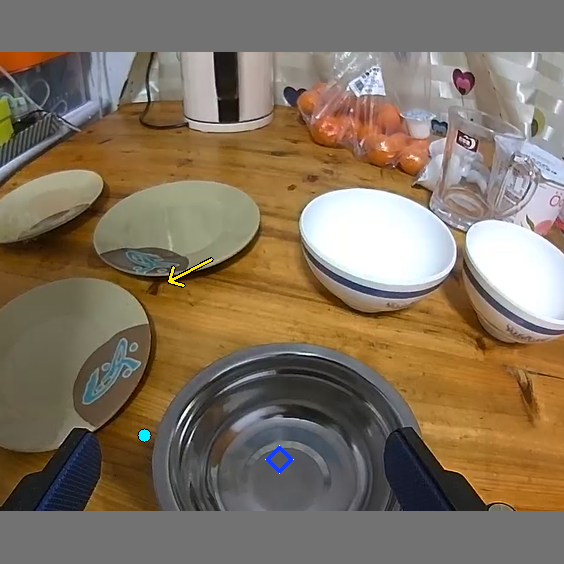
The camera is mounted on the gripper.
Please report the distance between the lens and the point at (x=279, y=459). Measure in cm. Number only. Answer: 19.9
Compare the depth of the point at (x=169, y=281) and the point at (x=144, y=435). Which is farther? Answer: point at (x=169, y=281)
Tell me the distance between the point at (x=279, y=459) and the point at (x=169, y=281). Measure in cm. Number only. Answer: 17.0
